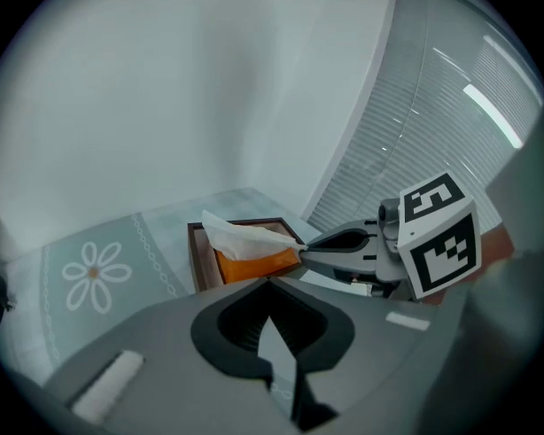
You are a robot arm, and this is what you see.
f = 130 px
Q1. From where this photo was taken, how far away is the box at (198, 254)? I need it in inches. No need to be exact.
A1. 7 inches

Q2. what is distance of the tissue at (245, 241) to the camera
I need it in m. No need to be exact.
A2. 0.16 meters

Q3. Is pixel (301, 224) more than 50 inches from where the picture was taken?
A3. no

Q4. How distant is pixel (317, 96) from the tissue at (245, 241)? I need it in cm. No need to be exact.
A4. 58 centimeters

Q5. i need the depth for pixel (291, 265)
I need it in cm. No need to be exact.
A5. 21 centimeters

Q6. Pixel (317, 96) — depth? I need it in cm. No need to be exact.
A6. 39 centimeters

